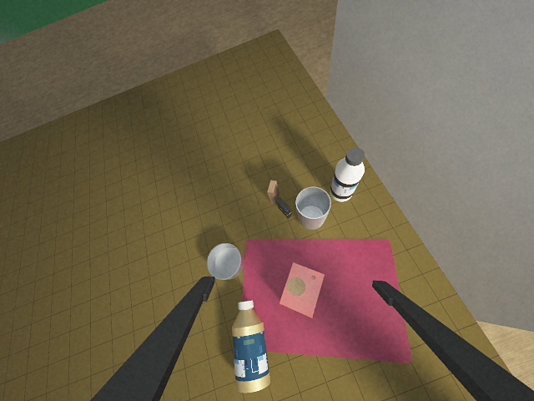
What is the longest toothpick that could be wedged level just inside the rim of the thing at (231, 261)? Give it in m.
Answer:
around 0.071 m
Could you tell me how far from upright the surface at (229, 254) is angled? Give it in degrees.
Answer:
around 90°
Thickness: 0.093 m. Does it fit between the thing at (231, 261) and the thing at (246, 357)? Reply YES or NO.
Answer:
NO
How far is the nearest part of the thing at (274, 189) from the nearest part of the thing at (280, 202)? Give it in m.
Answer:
around 0.010 m
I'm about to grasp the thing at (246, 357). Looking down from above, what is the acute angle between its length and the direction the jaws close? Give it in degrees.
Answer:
around 80°
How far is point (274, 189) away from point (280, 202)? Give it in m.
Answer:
around 0.033 m
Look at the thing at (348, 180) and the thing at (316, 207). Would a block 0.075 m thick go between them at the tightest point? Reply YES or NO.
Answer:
NO
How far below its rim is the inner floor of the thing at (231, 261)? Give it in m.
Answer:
around 0.037 m
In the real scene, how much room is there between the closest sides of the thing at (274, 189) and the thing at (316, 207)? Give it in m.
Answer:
around 0.057 m
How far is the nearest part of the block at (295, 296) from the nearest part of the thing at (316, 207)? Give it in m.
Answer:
around 0.082 m
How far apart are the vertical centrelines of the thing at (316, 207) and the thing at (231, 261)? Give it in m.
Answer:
around 0.216 m
